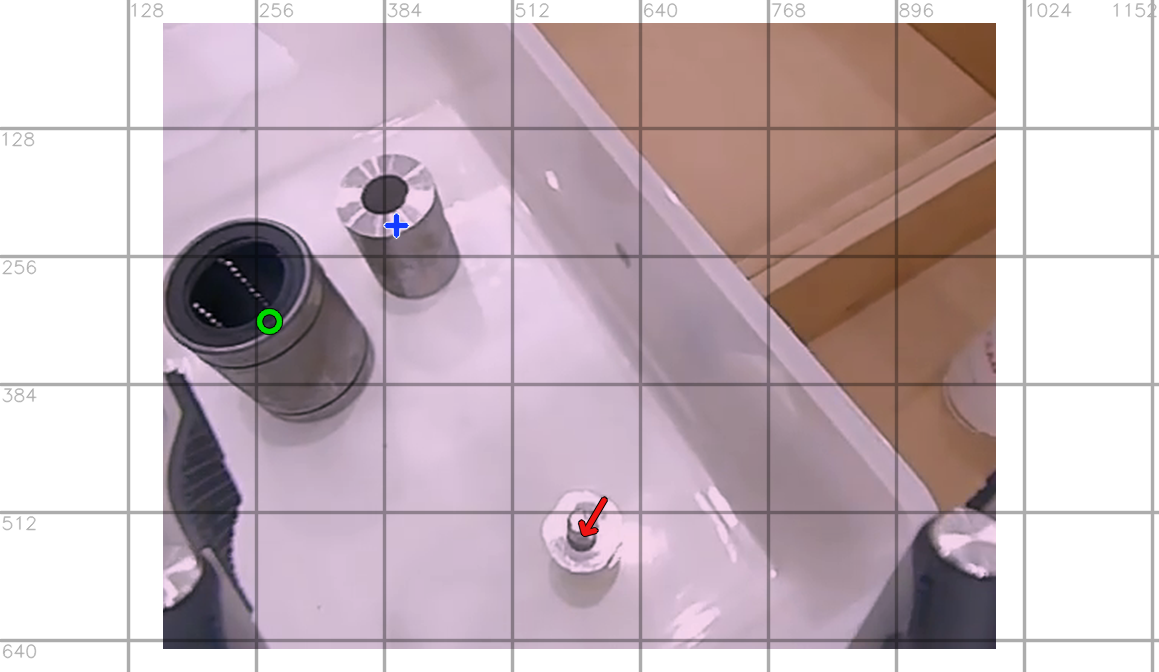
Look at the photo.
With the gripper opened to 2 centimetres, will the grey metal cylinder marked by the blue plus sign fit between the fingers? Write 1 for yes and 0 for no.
0

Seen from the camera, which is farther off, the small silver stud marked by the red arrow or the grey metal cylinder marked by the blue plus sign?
grey metal cylinder

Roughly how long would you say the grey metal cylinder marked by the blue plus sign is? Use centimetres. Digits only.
6.0

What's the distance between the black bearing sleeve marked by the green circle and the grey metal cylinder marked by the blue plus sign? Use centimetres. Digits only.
6.0

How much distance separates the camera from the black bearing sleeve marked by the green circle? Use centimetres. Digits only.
23.2

